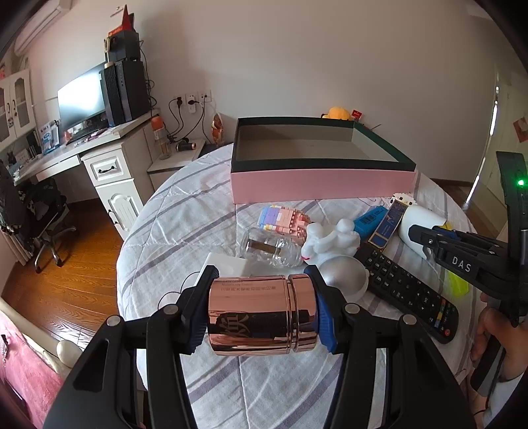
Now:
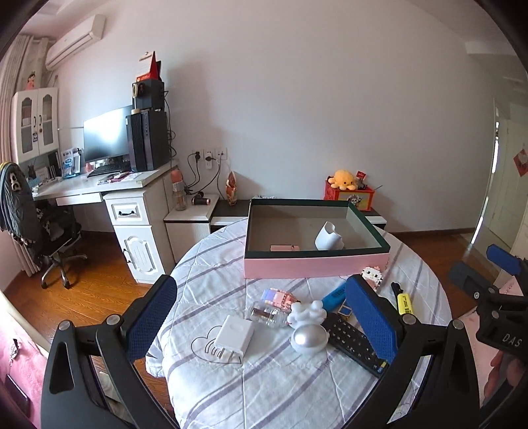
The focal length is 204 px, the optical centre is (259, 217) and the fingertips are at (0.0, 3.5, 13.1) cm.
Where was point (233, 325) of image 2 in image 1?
[219, 265]
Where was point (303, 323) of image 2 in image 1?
[328, 257]
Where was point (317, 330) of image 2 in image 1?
[352, 264]
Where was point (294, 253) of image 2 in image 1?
[297, 162]
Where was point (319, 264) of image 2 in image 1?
[331, 180]
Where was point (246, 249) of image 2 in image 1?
[233, 161]
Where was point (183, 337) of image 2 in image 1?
[147, 293]
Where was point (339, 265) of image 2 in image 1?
[356, 183]
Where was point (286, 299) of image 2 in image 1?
[296, 219]
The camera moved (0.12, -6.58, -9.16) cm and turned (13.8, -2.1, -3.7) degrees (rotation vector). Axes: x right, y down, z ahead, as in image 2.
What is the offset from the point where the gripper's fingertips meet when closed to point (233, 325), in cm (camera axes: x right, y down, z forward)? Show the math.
In image 1: (219, 265)
Lens distortion: too large to triangulate
Depth ≈ 24.3 cm
Right of the camera ≈ -3.4 cm
Down from the camera ≈ 14.4 cm
From the fingertips = (right, down, depth) - fingertips = (-3.4, 14.4, 24.3) - (0.0, 3.5, 13.1) = (-3.4, 10.9, 11.2) cm
Would the fingertips close on that exact spot? no
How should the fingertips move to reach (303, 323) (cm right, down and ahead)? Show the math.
In image 1: (328, 257)
Lens distortion: too large to triangulate
Depth ≈ 23.3 cm
Right of the camera ≈ 5.7 cm
Down from the camera ≈ 13.8 cm
From the fingertips = (right, down, depth) - fingertips = (5.7, 13.8, 23.3) - (0.0, 3.5, 13.1) = (5.7, 10.3, 10.2) cm
Would the fingertips close on that exact spot? no
